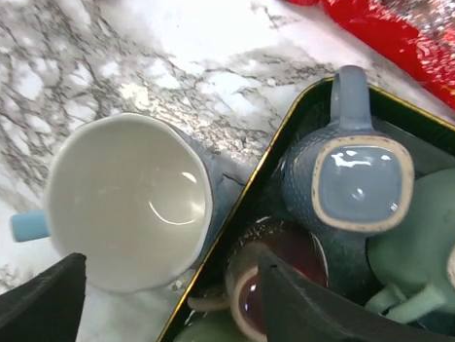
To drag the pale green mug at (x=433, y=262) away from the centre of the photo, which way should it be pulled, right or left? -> Right
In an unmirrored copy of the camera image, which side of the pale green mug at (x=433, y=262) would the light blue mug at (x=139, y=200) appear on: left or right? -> Left
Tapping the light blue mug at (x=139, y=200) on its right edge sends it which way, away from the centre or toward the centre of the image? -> Away from the centre
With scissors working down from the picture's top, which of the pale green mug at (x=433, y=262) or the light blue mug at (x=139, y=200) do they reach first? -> The light blue mug
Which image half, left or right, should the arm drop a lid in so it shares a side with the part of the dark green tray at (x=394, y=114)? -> Right
